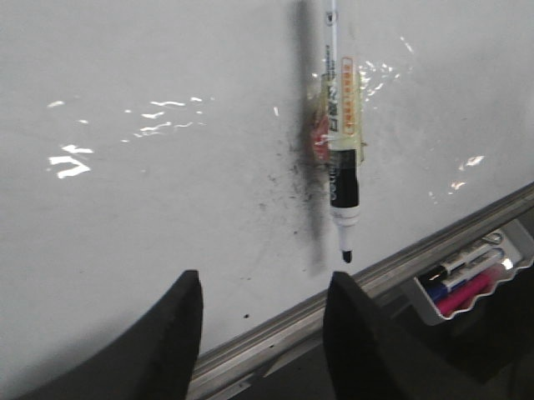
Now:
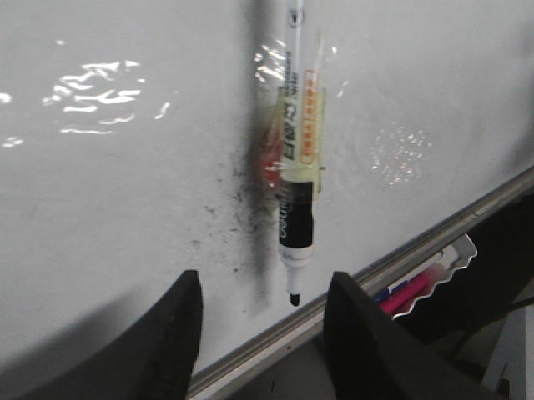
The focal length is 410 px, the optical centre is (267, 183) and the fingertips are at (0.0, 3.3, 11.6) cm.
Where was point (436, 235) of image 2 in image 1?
[485, 217]
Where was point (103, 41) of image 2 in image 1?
[189, 48]
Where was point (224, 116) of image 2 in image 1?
[279, 102]
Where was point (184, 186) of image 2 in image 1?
[252, 158]
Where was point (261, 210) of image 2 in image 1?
[314, 182]
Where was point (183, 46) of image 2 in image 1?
[247, 49]
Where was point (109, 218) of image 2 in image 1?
[198, 180]
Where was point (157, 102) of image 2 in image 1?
[229, 92]
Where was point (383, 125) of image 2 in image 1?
[420, 111]
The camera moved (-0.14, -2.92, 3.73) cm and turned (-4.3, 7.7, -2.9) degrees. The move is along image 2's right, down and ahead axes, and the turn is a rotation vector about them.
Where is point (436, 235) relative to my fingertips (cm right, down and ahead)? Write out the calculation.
Same point in image 1: (485, 217)
Lens distortion: small
With the camera's turn undone = (485, 217) rotated by (4.3, -7.7, 2.9) degrees = (417, 194)
Disparity in y = 194 - 235 = -41 px
Pixels from centre = 194 - 183 = 11 px
Depth = (focal length * move down - pixels from centre * move ahead) / disparity = (410 * (-2.92) - 11 * 3.73) / (-41) = (-1197.2 - 41.03) / (-41) = -1238.23 / (-41) = 30.2 cm
Right of the camera = (x - centre x) * depth / focal length = (436 - 267) * 30.2 / 410 = 12.4 cm
Down from the camera = (y - centre y) * depth / focal length = (235 - 183) * 30.2 / 410 = 3.8 cm
From the fingertips = (right, down, depth) - fingertips = (12.4, 3.8, 30.2) - (0.0, 3.3, 11.6) = (12.4, 0.5, 18.6) cm
Between the fingers? no
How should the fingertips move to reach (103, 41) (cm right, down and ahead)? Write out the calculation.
Same point in image 1: (189, 48)
Lens distortion: small
With the camera's turn undone = (189, 48) rotated by (4.3, -7.7, 2.9) degrees = (135, 2)
Disparity in y = 2 - 41 = -39 px
Pixels from centre = 2 - 183 = -181 px
Depth = (focal length * move down - pixels from centre * move ahead) / disparity = (410 * (-2.92) - (-181) * 3.73) / (-39) = (-1197.2 - (-675.13)) / (-39) = -522.07 / (-39) = 13.4 cm
Right of the camera = (x - centre x) * depth / focal length = (103 - 267) * 13.4 / 410 = -5.4 cm
Down from the camera = (y - centre y) * depth / focal length = (41 - 183) * 13.4 / 410 = -4.6 cm
From the fingertips = (right, down, depth) - fingertips = (-5.4, -4.6, 13.4) - (0.0, 3.3, 11.6) = (-5.4, -7.9, 1.8) cm
Between the fingers? no
